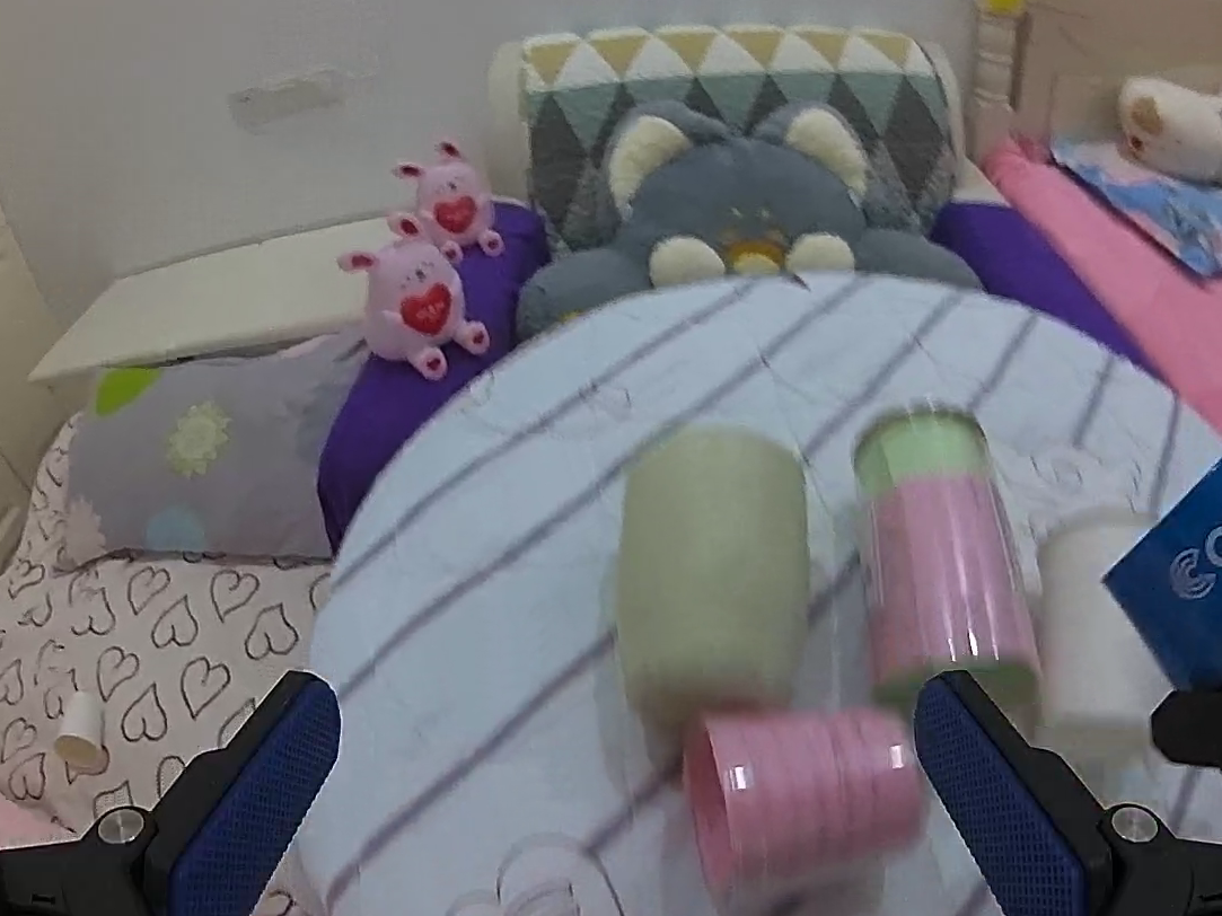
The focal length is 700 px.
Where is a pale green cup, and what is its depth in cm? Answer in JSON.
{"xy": [712, 581], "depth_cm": 23.4}
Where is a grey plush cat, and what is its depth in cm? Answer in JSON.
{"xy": [741, 208], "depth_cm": 85.1}
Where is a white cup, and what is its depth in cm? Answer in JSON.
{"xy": [1084, 626], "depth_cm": 21.5}
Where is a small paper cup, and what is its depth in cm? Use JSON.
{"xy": [80, 725], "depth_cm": 65.8}
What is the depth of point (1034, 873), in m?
0.066
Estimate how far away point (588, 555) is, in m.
0.324
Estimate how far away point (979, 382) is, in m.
0.388
